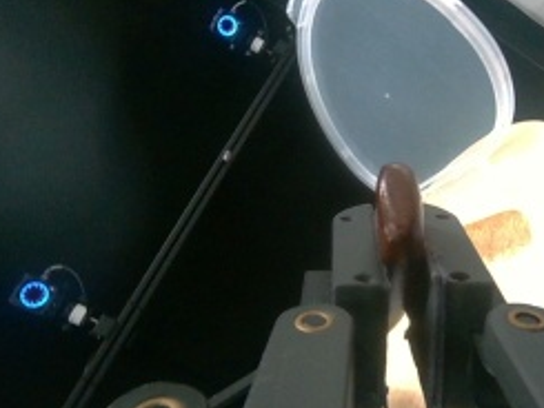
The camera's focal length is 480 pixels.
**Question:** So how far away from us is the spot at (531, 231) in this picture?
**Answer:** 7.2 inches

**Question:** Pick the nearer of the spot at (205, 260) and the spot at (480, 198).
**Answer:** The spot at (480, 198)

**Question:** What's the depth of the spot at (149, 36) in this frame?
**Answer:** 54.2 inches

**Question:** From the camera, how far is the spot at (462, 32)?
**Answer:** 7.5 inches

